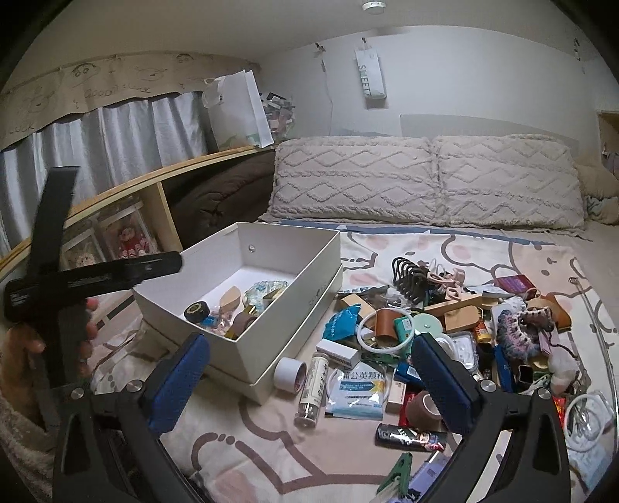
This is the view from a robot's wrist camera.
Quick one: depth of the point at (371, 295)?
38.2cm

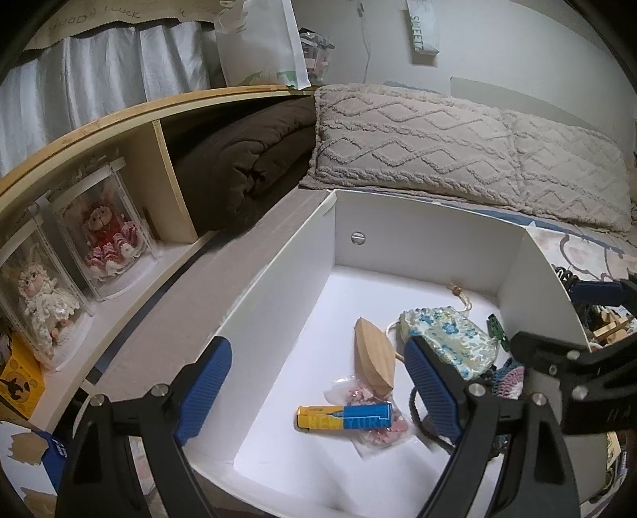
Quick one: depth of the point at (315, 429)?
17.2cm

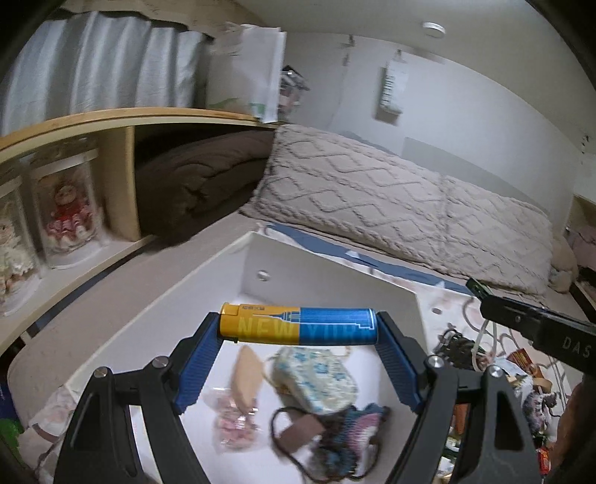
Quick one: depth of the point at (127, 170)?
33.0cm

